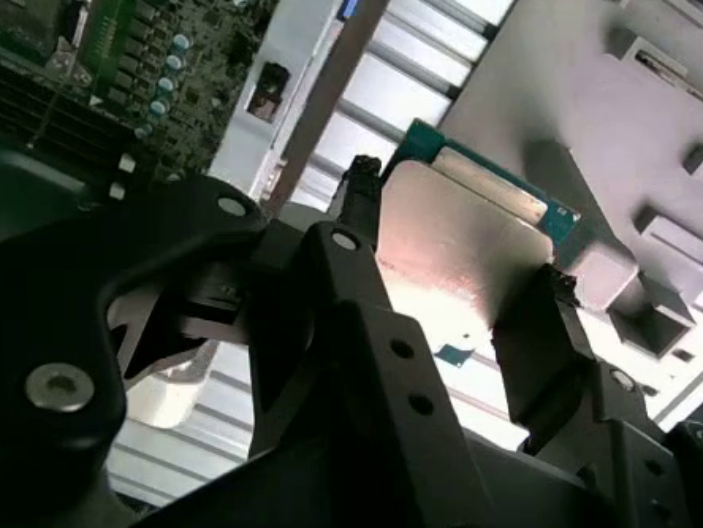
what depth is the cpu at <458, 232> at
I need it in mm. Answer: 142 mm.
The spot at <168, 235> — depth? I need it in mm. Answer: 95 mm, roughly.
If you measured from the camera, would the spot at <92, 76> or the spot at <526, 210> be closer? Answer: That's the spot at <526, 210>.
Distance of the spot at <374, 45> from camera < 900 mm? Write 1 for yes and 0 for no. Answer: 1
